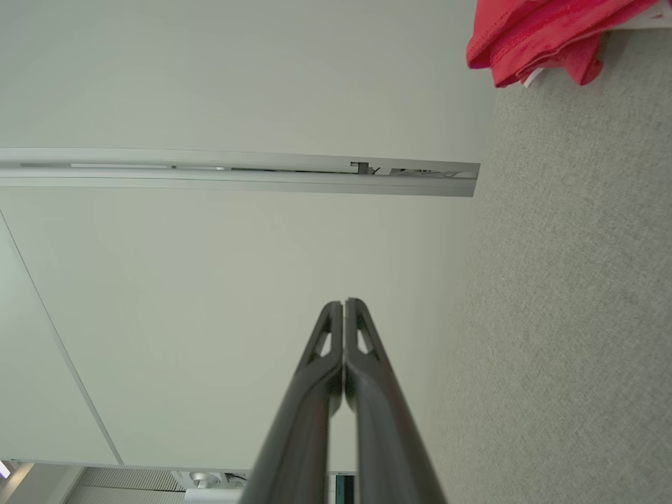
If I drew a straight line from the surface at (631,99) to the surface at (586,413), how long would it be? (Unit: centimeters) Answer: 16.8
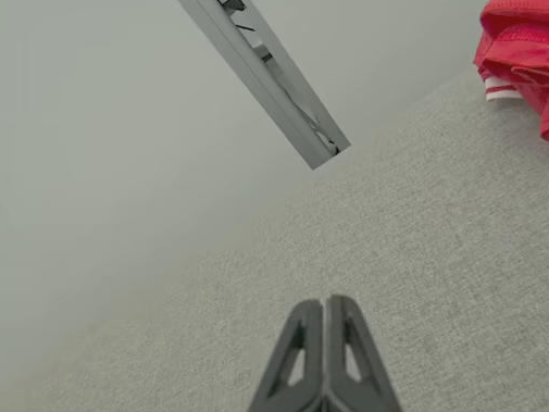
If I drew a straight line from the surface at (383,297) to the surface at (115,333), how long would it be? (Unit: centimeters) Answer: 27.5
